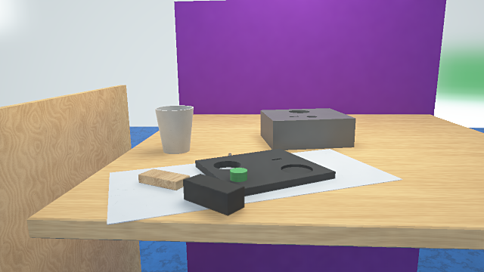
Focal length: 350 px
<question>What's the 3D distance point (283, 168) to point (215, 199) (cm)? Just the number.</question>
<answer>19.2</answer>
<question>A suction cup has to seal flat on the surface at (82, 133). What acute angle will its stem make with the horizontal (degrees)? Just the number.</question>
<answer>0</answer>
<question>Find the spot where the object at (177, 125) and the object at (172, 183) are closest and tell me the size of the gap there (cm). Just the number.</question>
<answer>14.5</answer>
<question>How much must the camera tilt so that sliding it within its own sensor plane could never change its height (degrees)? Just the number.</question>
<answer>78</answer>
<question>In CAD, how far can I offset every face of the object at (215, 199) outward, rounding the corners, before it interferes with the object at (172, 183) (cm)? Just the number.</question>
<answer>3.6</answer>
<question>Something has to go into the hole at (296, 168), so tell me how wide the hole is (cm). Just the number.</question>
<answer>5.5</answer>
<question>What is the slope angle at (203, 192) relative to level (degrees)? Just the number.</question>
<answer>90</answer>
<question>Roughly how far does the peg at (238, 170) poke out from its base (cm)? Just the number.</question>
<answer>1.4</answer>
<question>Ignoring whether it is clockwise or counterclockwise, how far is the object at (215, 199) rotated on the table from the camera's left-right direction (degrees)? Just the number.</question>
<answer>40</answer>
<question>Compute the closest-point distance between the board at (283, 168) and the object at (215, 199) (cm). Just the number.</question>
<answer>1.5</answer>
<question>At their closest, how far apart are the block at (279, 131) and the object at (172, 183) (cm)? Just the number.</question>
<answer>25.6</answer>
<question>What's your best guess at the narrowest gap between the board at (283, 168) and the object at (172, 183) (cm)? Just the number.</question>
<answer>3.7</answer>
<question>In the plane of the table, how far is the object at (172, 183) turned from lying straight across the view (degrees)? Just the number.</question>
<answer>29</answer>
